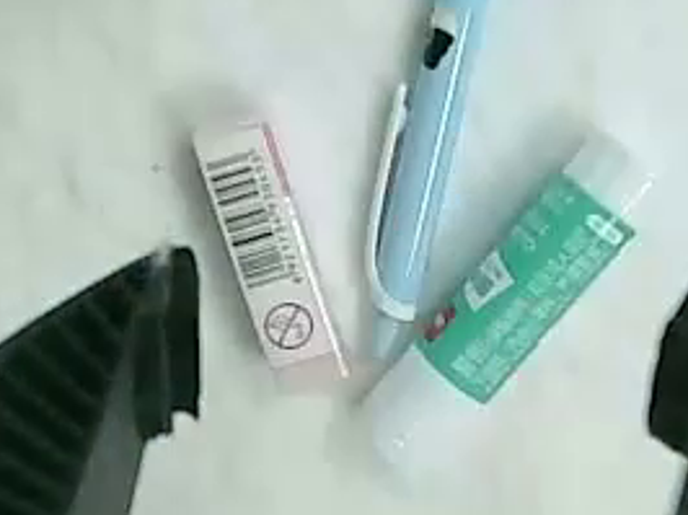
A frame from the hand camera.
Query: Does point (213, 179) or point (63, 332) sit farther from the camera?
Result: point (213, 179)
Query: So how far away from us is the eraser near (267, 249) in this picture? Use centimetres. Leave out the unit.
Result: 25.3
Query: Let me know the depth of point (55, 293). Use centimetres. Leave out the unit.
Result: 25.9
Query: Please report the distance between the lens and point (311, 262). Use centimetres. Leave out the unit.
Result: 25.5
